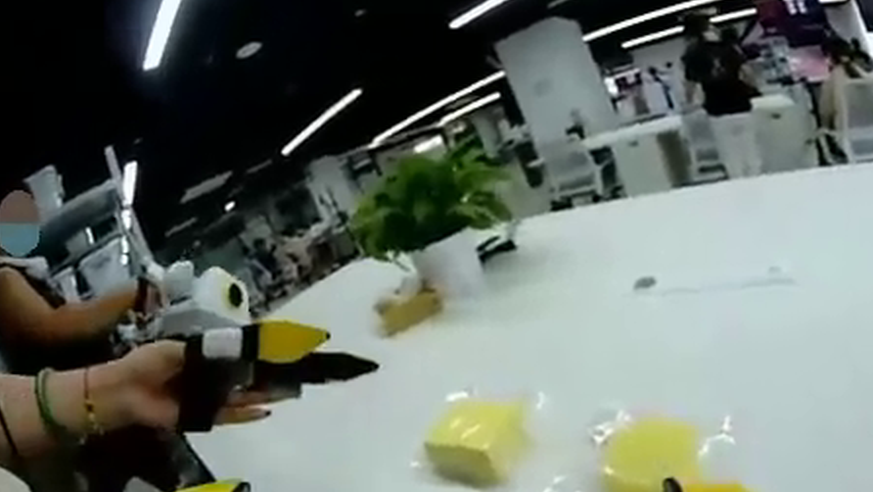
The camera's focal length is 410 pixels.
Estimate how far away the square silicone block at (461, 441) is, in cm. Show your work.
Actual size ≈ 10.1 cm
Opposite edges: (425, 440), (527, 445)
Size in pixels = sqrt((527 - 425)^2 + (445 - 440)^2) = 102 px
Depth = focal length * actual size / size in pixels = 410 * 10.1 / 102 = 40.6 cm
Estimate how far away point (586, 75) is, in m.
4.823
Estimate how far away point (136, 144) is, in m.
3.125
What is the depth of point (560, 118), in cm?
510.6
